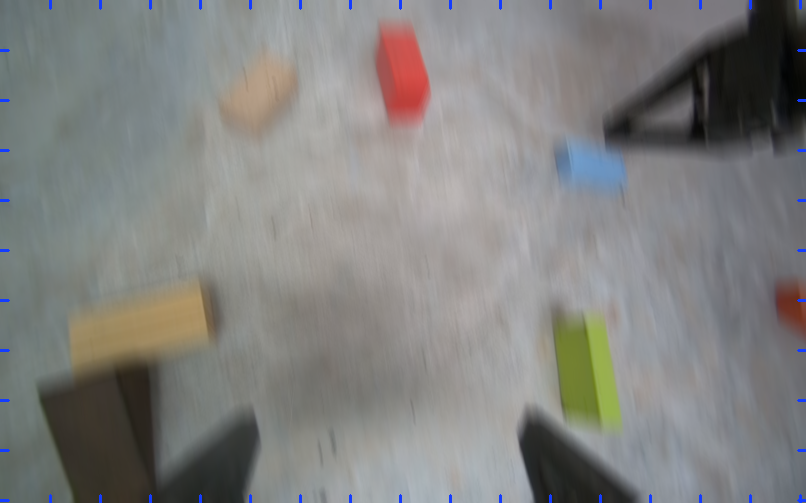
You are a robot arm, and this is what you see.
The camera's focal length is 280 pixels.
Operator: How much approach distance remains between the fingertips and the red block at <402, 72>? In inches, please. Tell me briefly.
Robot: 7.9 inches forward.
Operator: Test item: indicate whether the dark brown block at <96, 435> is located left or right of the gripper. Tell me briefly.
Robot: Left, I think.
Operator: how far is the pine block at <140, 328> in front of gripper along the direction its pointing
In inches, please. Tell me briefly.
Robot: Estimated 2.3 inches.
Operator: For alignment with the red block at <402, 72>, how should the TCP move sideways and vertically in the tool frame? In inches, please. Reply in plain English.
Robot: 0.5 inches to the right and 4.6 inches up in the end effector's frame.
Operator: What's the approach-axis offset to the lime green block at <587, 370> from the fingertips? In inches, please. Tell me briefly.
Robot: 2.8 inches more.
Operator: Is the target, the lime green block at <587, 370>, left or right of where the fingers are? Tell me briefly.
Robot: From what I can see, right.
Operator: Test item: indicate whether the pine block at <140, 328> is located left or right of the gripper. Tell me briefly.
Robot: I'd say left.
